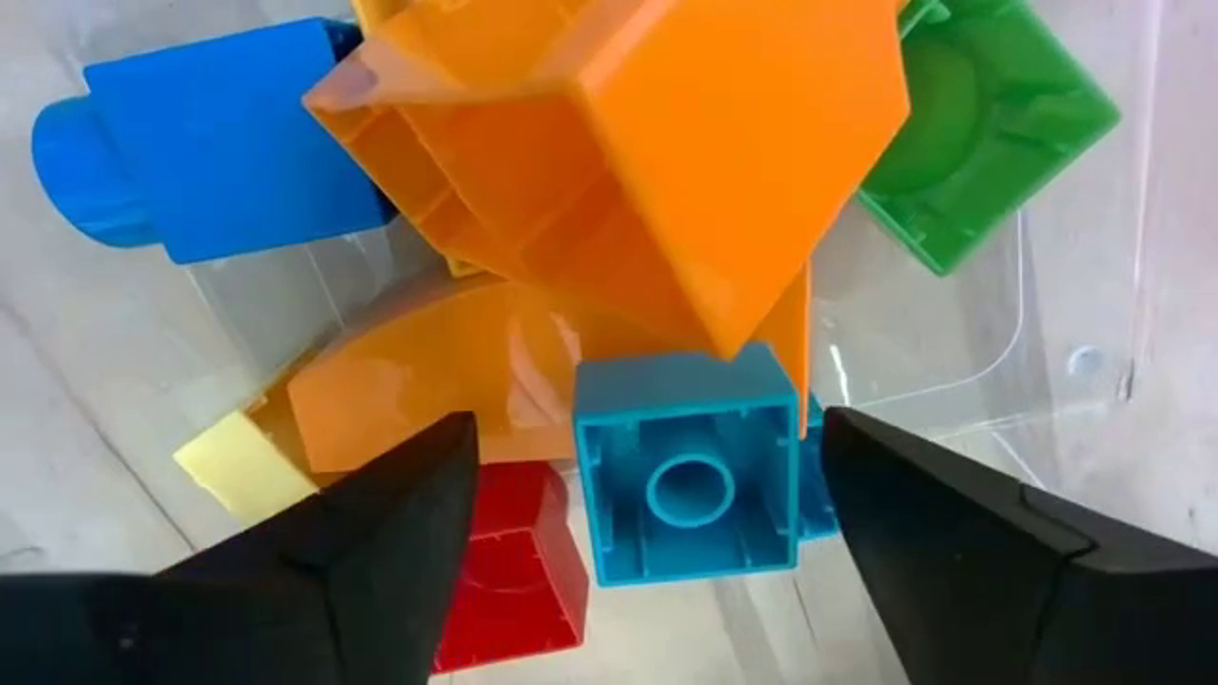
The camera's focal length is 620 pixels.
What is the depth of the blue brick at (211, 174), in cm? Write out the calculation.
Physical size ~ 3.1 cm
Edge pixels: (185, 46), (228, 254)
Size in pixels = sqrt((228 - 185)**2 + (254 - 46)**2) = 212 px
Depth = focal length * physical size / size in pixels = 620 * 3.1 / 212 = 9.1 cm
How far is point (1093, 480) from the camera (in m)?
0.161
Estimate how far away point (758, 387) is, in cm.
9.2
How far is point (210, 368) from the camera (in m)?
0.149
